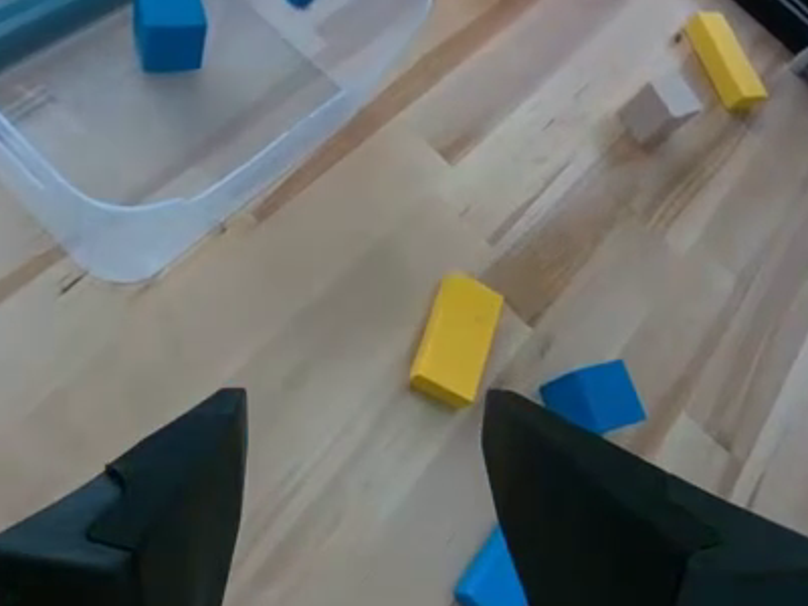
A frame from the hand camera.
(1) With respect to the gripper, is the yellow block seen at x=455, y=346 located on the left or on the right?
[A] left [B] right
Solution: B
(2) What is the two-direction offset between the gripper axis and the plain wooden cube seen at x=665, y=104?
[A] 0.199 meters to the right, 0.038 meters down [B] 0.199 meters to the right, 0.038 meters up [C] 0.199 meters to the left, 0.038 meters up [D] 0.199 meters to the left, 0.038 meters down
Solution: B
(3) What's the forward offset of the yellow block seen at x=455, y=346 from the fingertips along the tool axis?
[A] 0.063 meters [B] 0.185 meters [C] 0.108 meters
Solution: B
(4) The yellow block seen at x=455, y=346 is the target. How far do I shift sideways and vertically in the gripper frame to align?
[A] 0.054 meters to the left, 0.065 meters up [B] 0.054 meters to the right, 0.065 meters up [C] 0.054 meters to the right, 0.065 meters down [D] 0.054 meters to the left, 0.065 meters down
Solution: C
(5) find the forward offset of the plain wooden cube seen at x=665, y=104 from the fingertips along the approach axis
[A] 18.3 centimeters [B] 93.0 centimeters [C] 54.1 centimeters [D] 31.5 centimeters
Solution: D
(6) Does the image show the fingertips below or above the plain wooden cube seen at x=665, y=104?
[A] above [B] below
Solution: B
